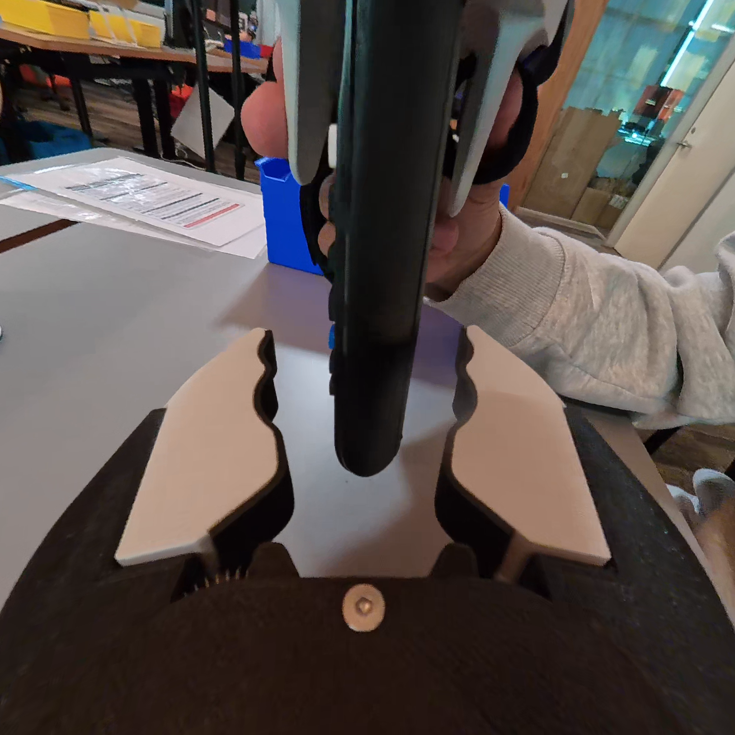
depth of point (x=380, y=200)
~70 millimetres
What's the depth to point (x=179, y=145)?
~3006 millimetres
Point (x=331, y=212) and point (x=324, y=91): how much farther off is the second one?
~22 millimetres
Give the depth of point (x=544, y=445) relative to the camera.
~80 millimetres
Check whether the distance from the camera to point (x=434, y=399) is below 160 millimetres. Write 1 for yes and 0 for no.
0
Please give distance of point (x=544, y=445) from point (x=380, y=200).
~62 millimetres
